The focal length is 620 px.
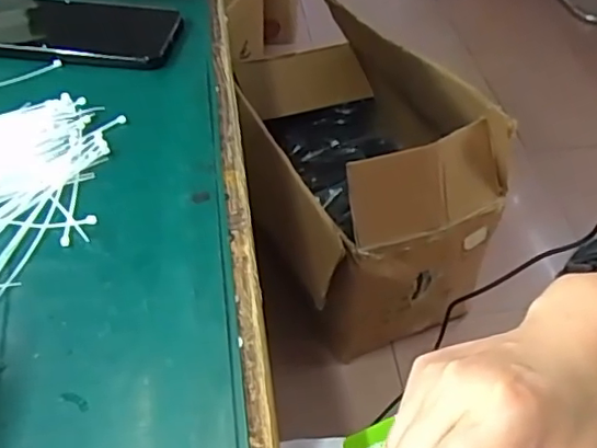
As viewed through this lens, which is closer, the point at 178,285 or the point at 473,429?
the point at 473,429

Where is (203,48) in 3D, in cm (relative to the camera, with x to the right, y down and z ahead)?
(-7.3, -13.5, 48.2)

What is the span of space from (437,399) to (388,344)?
95.2 cm

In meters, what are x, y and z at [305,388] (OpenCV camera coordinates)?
(0.012, 0.301, 1.138)

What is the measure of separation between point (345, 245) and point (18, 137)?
63.8 cm

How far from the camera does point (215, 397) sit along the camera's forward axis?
0.279 meters

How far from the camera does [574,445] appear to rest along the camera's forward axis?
0.230 meters

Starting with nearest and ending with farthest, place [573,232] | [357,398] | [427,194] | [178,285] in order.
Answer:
[178,285] < [427,194] < [357,398] < [573,232]

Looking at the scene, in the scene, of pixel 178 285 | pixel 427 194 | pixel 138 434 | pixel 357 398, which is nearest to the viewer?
pixel 138 434

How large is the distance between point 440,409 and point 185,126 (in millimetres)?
258

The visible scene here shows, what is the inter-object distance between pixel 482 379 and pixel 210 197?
0.199m

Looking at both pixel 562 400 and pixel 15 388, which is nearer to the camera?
pixel 562 400

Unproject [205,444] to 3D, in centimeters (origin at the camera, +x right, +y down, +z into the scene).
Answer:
(-3.9, 9.3, 26.3)

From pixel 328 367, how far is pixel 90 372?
901 mm

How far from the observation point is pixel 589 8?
7.070ft

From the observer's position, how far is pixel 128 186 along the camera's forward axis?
37.5 cm

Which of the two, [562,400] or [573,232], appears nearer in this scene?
[562,400]

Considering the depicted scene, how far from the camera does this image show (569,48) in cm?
194.0

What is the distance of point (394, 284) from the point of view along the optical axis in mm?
1021

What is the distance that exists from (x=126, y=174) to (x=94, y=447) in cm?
17.3

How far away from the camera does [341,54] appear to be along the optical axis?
4.629 ft

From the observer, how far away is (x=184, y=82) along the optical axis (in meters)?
0.447

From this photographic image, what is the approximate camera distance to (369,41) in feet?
4.071
